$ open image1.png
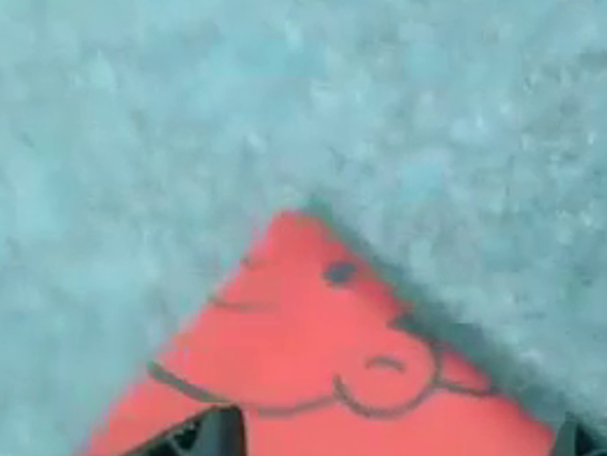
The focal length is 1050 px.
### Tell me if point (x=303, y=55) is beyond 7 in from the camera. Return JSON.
{"value": true}

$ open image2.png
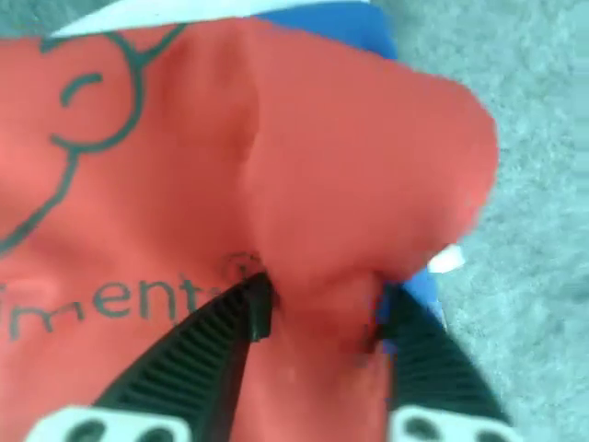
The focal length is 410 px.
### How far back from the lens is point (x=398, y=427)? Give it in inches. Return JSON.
{"value_in": 2.9}

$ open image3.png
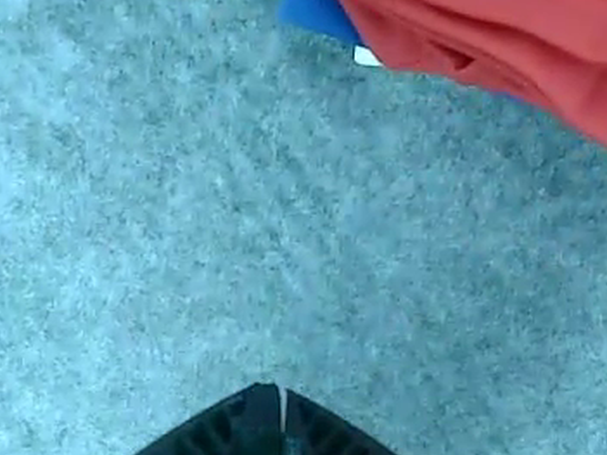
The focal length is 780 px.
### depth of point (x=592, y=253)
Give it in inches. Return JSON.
{"value_in": 8.6}

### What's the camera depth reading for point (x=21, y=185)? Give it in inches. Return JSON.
{"value_in": 8.8}

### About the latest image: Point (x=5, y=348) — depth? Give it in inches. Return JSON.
{"value_in": 9.5}

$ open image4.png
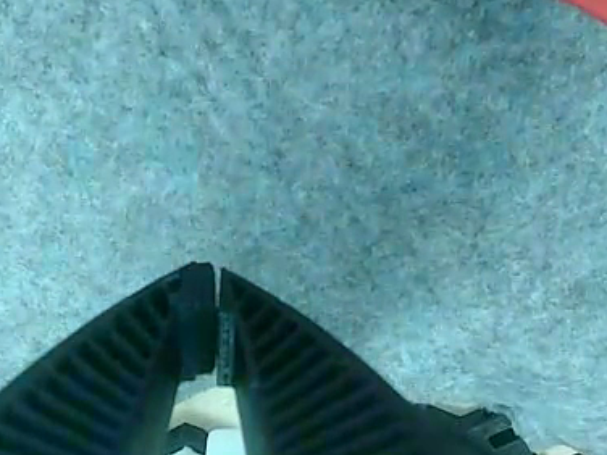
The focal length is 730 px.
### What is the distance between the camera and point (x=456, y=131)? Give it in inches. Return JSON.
{"value_in": 8.3}

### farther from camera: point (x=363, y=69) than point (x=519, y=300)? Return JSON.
{"value": false}

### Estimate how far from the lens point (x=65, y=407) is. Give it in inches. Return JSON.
{"value_in": 3.8}

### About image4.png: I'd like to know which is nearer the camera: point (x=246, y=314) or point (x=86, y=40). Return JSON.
{"value": "point (x=246, y=314)"}

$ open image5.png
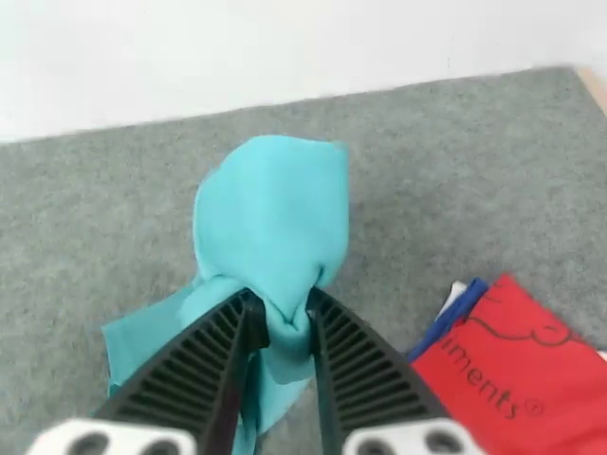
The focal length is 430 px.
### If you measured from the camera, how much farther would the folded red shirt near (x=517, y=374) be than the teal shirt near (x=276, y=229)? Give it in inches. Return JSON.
{"value_in": 7.5}

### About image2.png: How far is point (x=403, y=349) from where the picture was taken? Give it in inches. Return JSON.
{"value_in": 3.8}

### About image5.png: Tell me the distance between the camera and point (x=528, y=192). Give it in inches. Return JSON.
{"value_in": 17.5}

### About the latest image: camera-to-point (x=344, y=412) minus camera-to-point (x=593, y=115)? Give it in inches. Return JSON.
{"value_in": -16.2}

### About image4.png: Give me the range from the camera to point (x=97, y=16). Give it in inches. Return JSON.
{"value_in": 7.6}

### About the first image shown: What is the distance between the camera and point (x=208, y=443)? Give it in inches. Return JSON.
{"value_in": 4.9}

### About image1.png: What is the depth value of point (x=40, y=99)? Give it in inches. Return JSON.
{"value_in": 12.7}

